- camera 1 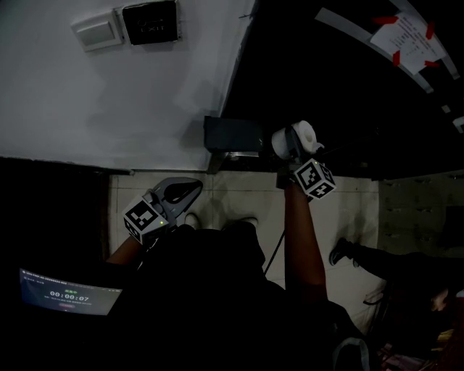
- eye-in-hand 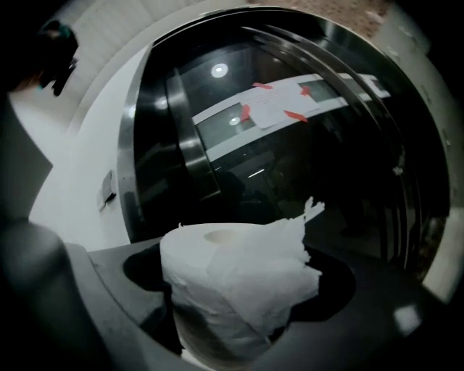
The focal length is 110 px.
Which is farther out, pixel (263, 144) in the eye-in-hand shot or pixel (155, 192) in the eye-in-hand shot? pixel (263, 144) in the eye-in-hand shot
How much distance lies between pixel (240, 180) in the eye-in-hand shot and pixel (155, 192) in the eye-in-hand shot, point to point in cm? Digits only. 25.3
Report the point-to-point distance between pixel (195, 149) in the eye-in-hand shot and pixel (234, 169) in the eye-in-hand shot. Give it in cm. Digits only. 17.5
